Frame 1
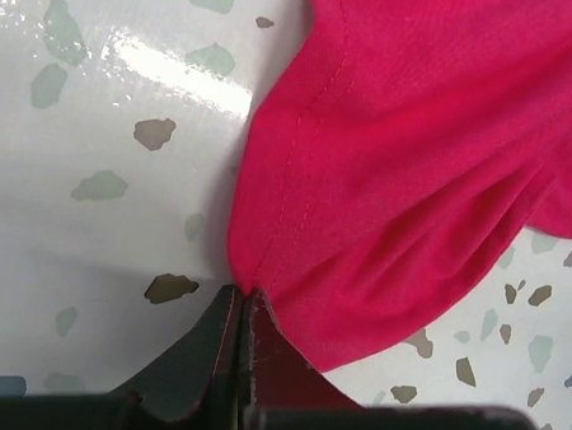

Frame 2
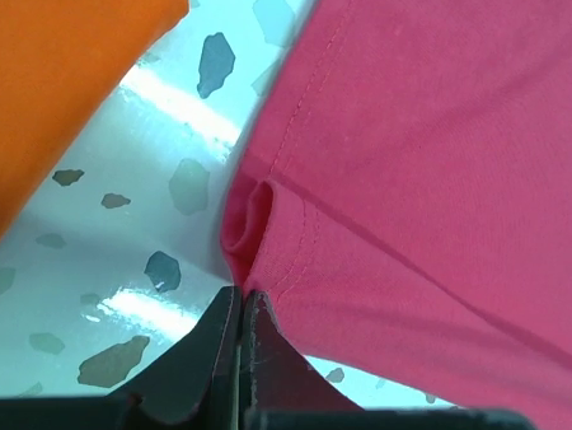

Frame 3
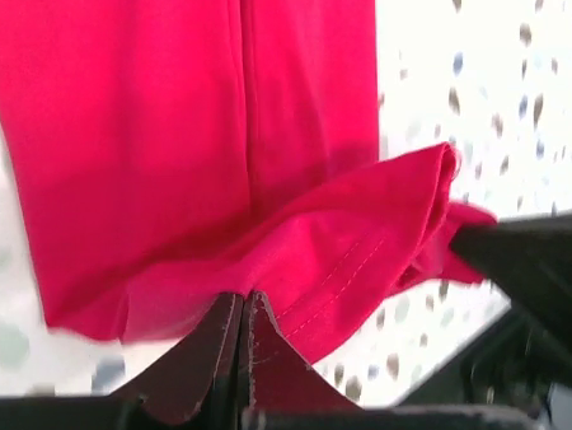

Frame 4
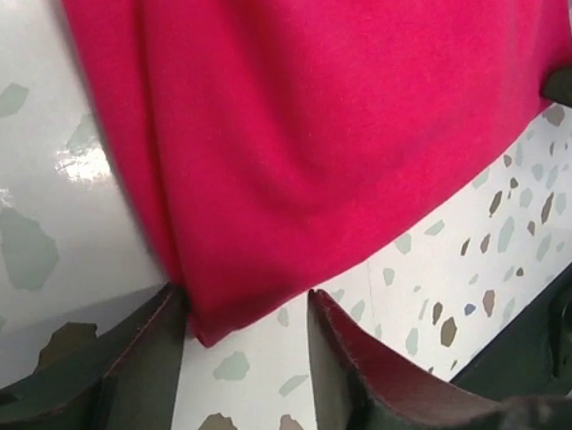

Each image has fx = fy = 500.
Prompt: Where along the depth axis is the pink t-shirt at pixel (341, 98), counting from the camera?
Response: Approx. 141 millimeters.

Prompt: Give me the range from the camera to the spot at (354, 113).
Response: Approx. 145 millimeters.

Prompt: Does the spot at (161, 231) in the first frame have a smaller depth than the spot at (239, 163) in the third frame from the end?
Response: Yes.

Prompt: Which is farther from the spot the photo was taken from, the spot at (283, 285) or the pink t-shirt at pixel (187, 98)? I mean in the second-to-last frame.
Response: The pink t-shirt at pixel (187, 98).

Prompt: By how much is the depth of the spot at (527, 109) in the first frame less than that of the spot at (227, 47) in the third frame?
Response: 71 millimeters.

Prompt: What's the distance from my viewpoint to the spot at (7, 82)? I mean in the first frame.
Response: Approx. 114 millimeters.

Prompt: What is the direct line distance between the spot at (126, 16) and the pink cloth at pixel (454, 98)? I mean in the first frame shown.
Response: Approx. 103 millimeters.

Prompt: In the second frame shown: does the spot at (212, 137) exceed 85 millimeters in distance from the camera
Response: Yes.

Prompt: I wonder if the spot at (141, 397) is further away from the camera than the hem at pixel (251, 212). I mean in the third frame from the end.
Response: No.

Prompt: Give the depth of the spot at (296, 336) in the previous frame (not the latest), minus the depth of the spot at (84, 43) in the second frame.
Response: 43 millimeters.

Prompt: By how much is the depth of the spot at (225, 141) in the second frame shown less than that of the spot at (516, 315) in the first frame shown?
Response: 36 millimeters.

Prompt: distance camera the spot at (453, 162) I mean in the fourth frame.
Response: Approx. 196 millimeters.

